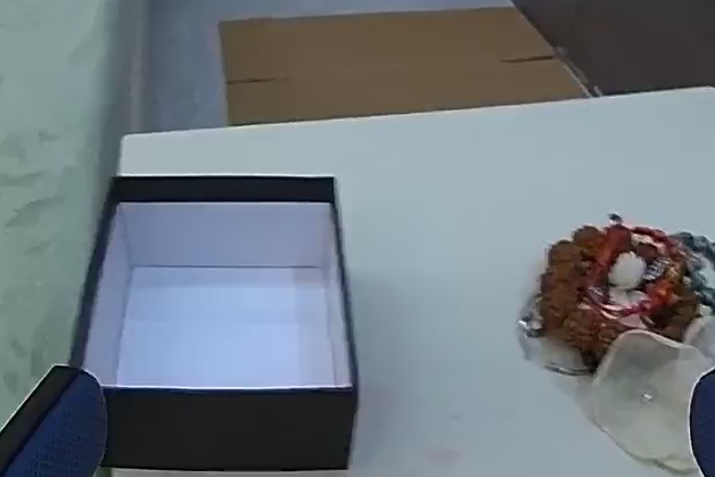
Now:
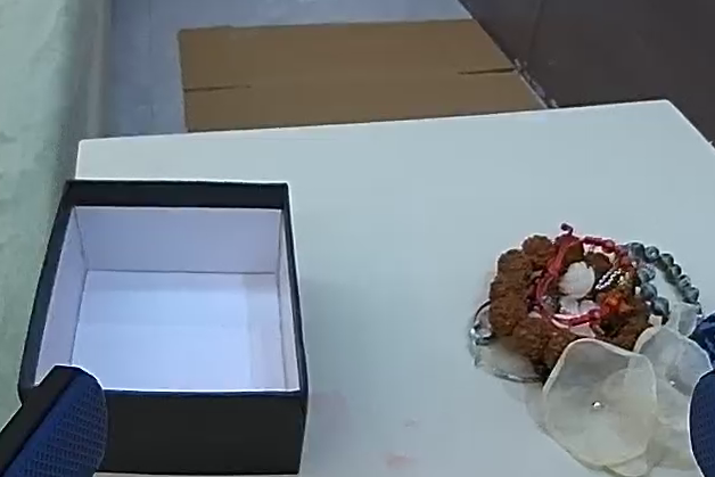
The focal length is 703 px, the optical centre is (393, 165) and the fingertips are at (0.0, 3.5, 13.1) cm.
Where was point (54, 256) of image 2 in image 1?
[99, 253]
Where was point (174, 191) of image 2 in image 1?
[220, 186]
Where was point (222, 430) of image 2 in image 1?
[269, 426]
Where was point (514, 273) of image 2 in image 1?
[563, 264]
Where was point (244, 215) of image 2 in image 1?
[291, 209]
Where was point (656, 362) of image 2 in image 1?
[706, 353]
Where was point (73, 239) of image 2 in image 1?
[118, 236]
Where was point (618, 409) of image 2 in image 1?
[667, 401]
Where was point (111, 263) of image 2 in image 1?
[157, 259]
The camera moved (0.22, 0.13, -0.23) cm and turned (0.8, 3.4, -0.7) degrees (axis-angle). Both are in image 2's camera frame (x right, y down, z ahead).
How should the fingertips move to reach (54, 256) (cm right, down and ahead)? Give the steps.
Same point in image 1: (99, 253)
Lens distortion: too large to triangulate
Estimated depth ≈ 26.6 cm
Right of the camera ≈ -14.1 cm
Down from the camera ≈ 3.8 cm
From the fingertips = (right, down, depth) - fingertips = (-14.1, 3.8, 26.6) - (0.0, 3.5, 13.1) = (-14.1, 0.3, 13.5) cm
Between the fingers? no
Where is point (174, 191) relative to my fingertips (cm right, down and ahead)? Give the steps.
Same point in image 1: (220, 186)
Lens distortion: small
Without the rotation = (220, 186) rotated by (-0.8, -3.4, 0.7) degrees = (175, 194)
Parallax in y = 194 - 191 = 3 px, too small to triangulate
Estimated depth ≈ 30.3 cm
Right of the camera ≈ -9.8 cm
Down from the camera ≈ 1.2 cm
From the fingertips = (right, down, depth) - fingertips = (-9.8, 1.2, 30.3) - (0.0, 3.5, 13.1) = (-9.8, -2.3, 17.2) cm
Between the fingers? no
